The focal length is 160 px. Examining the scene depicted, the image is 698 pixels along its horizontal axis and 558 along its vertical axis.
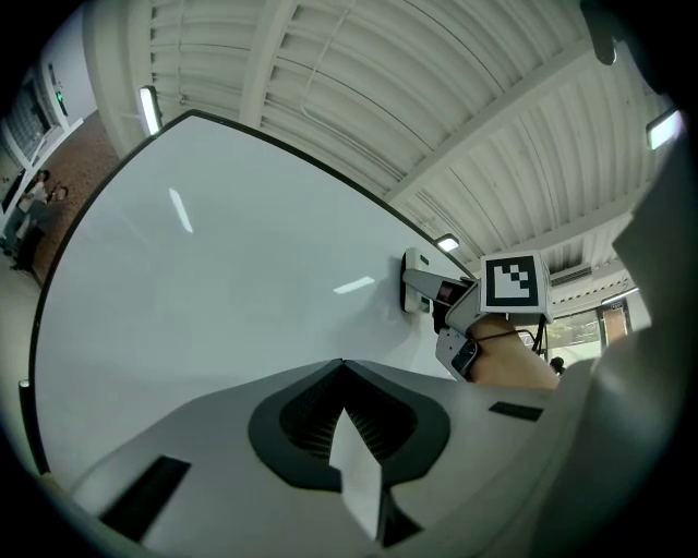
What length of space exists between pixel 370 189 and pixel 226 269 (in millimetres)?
1743

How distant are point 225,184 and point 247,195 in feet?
0.139

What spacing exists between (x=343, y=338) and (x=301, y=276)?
11.4 cm

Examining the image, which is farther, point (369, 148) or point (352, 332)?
point (369, 148)

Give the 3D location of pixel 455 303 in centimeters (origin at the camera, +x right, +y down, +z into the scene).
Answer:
(12.4, 3.4, 16.3)

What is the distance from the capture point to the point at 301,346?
0.213 meters

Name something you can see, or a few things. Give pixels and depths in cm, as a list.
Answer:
- eraser (411,262): 27.0 cm

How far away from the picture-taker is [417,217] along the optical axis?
5.910ft

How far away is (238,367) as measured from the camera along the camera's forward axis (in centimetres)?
16.8

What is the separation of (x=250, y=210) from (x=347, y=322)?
23.1cm

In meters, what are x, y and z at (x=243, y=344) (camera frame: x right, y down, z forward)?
(-0.127, 0.090, 0.180)

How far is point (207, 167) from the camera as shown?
0.651 ft

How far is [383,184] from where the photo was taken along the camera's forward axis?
1543 millimetres

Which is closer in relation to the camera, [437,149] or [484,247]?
[437,149]

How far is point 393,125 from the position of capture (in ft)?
3.320

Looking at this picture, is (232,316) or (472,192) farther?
(472,192)

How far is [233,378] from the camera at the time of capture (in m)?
0.161

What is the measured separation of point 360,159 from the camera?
53.25 inches
